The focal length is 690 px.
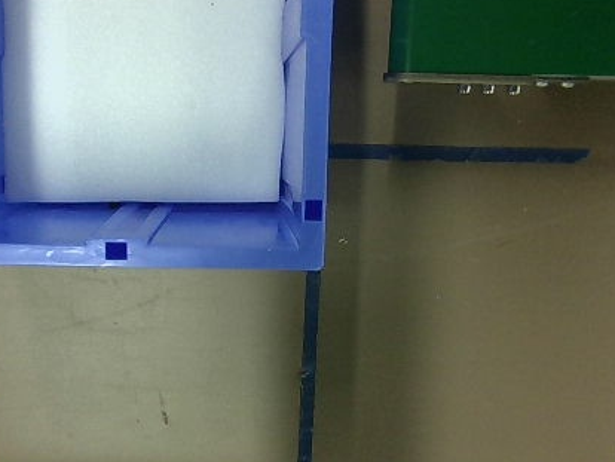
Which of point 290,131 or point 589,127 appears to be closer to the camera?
point 290,131

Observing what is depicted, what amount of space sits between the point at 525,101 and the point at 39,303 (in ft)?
1.161

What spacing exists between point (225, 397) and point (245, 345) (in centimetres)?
4.1

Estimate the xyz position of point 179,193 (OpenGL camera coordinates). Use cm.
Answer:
(-8.0, 2.3, -42.2)

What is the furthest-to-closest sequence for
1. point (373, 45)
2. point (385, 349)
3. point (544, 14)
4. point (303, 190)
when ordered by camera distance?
point (385, 349) > point (373, 45) > point (544, 14) > point (303, 190)

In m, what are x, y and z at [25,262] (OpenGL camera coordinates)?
(-0.134, -0.015, -0.317)

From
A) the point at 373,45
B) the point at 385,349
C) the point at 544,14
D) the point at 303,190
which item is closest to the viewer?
the point at 303,190

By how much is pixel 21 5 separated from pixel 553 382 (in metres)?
0.433

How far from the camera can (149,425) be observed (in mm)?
481

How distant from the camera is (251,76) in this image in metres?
0.418

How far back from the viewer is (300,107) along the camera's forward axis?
1.118ft

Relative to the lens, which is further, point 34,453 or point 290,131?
point 34,453

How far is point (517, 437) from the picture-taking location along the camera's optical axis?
50.8 cm

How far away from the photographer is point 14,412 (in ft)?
1.542

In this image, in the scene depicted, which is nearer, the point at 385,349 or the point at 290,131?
the point at 290,131

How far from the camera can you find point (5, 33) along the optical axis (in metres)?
0.397

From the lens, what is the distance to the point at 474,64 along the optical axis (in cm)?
39.0

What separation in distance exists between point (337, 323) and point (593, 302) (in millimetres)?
178

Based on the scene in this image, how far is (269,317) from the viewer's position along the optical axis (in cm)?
47.6

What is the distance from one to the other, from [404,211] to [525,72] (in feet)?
0.400

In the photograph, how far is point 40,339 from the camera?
1.520 ft

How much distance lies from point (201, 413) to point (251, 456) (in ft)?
0.161

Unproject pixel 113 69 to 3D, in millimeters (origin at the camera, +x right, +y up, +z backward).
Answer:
(-116, 97, -407)
